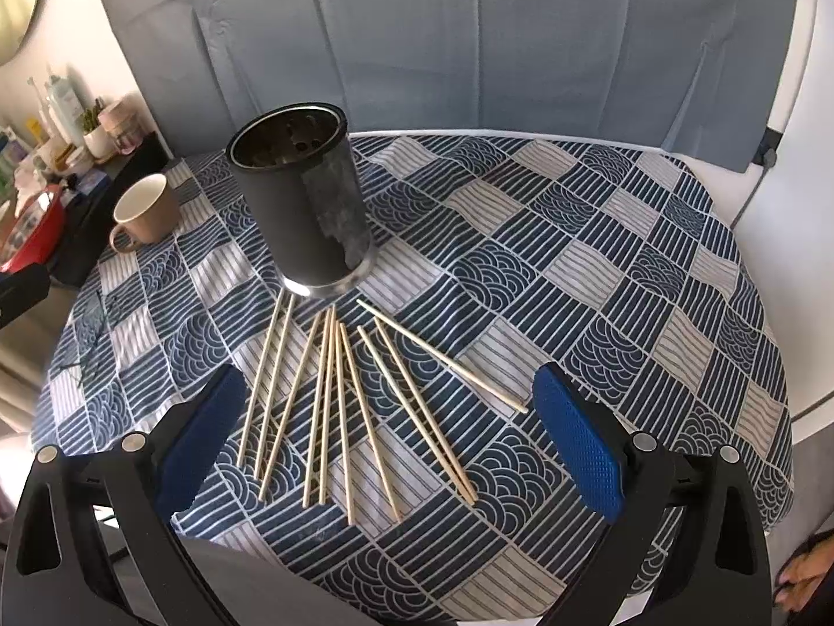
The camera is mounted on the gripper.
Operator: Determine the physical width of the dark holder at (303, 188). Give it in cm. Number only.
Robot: 9.7
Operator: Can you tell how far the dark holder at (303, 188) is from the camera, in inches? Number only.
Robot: 10.6
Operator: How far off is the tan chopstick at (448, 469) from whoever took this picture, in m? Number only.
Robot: 0.250
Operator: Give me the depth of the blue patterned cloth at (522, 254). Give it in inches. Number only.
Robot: 14.7
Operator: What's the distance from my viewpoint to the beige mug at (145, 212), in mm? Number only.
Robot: 405
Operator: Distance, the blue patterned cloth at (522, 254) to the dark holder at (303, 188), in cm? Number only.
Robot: 24.4
